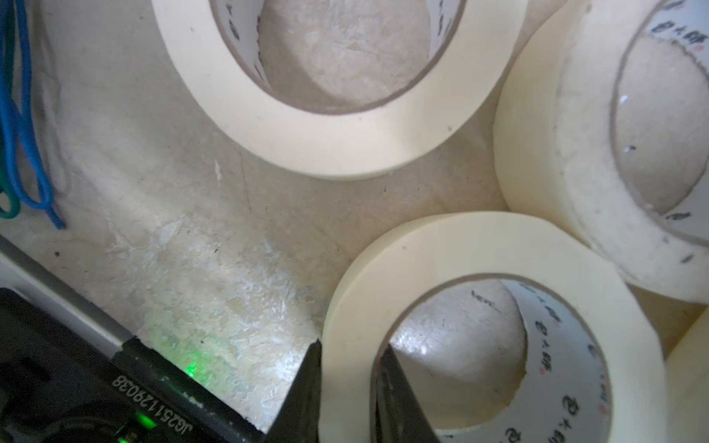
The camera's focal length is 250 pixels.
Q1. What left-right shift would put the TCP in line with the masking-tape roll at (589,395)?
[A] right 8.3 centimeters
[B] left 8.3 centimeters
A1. [A] right 8.3 centimeters

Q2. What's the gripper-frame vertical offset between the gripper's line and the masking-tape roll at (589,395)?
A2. Down 0.3 centimeters

